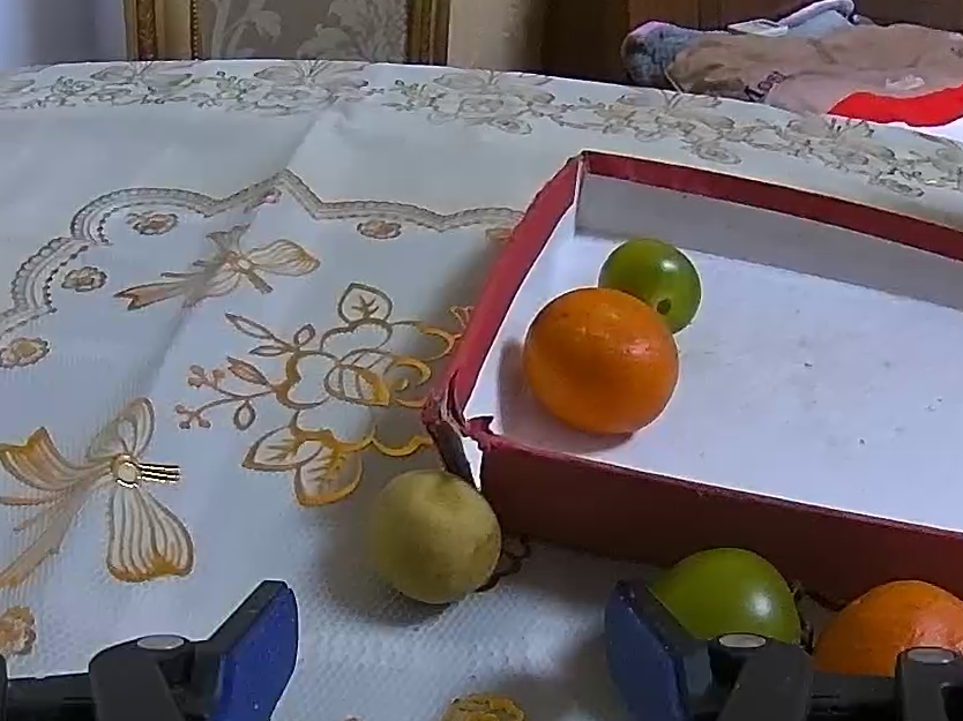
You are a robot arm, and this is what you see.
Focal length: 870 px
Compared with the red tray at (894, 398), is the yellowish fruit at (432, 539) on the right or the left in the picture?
Left
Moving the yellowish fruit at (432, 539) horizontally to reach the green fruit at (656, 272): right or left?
Right
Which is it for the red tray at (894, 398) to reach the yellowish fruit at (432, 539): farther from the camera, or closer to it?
Closer
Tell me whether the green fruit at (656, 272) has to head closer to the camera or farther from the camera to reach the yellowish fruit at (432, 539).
Closer
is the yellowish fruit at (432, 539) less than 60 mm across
Yes
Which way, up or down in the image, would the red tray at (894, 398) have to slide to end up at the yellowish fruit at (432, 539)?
Down
